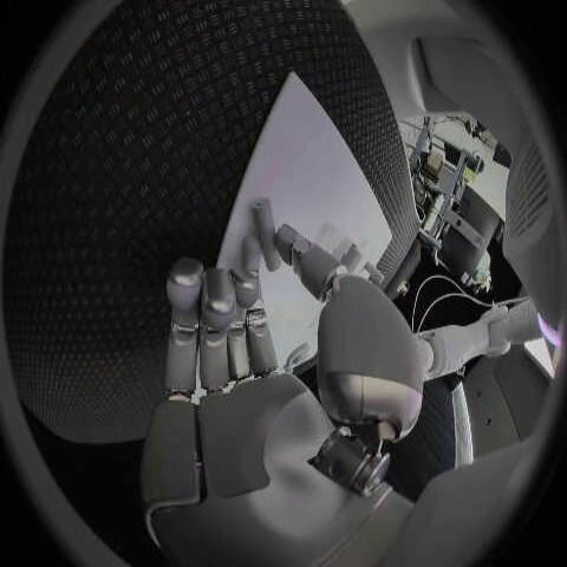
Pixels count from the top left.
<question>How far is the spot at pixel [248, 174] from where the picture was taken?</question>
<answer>Roughly 9.9 cm from the viewpoint.</answer>
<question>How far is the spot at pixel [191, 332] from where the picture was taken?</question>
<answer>Roughly 9.0 cm from the viewpoint.</answer>
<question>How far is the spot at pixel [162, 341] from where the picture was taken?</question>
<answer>Roughly 13.5 cm from the viewpoint.</answer>
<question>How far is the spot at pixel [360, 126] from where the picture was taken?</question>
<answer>Roughly 12.0 cm from the viewpoint.</answer>
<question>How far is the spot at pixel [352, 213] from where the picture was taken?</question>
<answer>Roughly 18.5 cm from the viewpoint.</answer>
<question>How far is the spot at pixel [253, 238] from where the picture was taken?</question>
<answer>Roughly 12.6 cm from the viewpoint.</answer>
